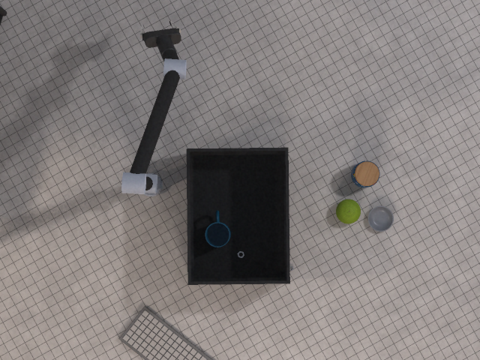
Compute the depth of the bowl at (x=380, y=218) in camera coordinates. around 3.83 m
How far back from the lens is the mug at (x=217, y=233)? around 3.83 m
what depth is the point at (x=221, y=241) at around 3.83 m
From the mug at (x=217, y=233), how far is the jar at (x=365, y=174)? around 0.50 m
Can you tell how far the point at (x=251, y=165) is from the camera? around 3.84 m
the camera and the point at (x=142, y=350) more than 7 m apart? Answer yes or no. no
